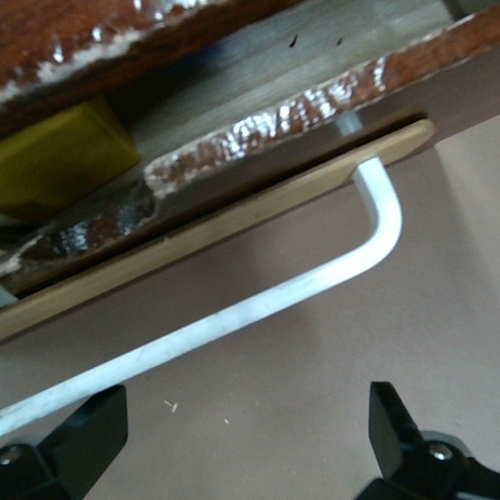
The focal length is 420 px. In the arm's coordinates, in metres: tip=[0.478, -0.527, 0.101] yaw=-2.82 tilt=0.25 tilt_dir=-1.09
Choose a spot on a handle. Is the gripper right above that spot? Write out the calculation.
Handle: pixel (280, 296)
Spot straight below the gripper: (264, 368)
Error right in the picture ≈ 0.015 m
Error up in the picture ≈ 0.040 m
Picture right, in the arm's axes = (cos(yaw), sin(yaw)) = (cos(-2.82), sin(-2.82)) = (-0.949, -0.316)
Picture up, in the arm's axes = (-sin(yaw), cos(yaw)) = (0.316, -0.949)
Move = error right × picture right + error up × picture up = 0.015 × (-0.949, -0.316) + 0.040 × (0.316, -0.949) = (-0.002, -0.043) m
New position = tip + move = (0.478, -0.527) + (-0.002, -0.043) = (0.476, -0.570) m
Length of the move = √((-0.002)² + (-0.043)²) = 0.043 m
Lined up (within 0.02 m)? 0.043 ≥ 0.02, so no
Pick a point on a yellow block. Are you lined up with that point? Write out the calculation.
Yellow block: pixel (30, 165)
Spot straight below the gripper: (264, 368)
Error right in the picture ≈ -0.047 m
Error up in the picture ≈ 0.074 m
Picture right, in the arm's axes = (cos(yaw), sin(yaw)) = (cos(-2.82), sin(-2.82)) = (-0.949, -0.316)
Picture up, in the arm's axes = (-sin(yaw), cos(yaw)) = (0.316, -0.949)
Move = error right × picture right + error up × picture up = -0.047 × (-0.949, -0.316) + 0.074 × (0.316, -0.949) = (0.068, -0.055) m
New position = tip + move = (0.478, -0.527) + (0.068, -0.055) = (0.546, -0.582) m
Length of the move = √(0.068² + (-0.055)²) = 0.087 m
Lined up (within 0.02 m)? 0.087 ≥ 0.02, so no
